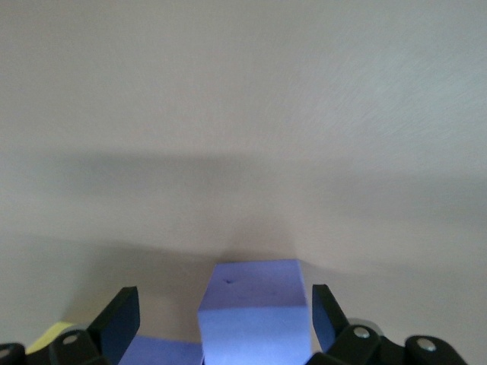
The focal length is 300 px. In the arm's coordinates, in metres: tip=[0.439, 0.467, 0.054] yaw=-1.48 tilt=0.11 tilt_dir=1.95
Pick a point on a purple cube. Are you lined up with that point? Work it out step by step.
Purple cube: at (254, 308)
Going straight down, the gripper lands at: (226, 290)
Offset right in the image ≈ 0.017 m
Offset up in the image ≈ -0.003 m
Image right, in the arm's axes = (cos(yaw), sin(yaw)) = (cos(-1.48), sin(-1.48)) = (0.091, -0.996)
Image up, in the arm's axes = (-sin(yaw), cos(yaw)) = (0.996, 0.091)
Move = offset right × image right + offset up × image up = 0.017 × (0.091, -0.996) + (-0.003) × (0.996, 0.091) = (-0.001, -0.017) m
Goal = tip + move = (0.439, 0.467) + (-0.001, -0.017) = (0.438, 0.450) m
Length of the move = √((-0.001)² + (-0.017)²) = 0.017 m
Lined up (within 0.02 m)? 0.017 < 0.02, so yes
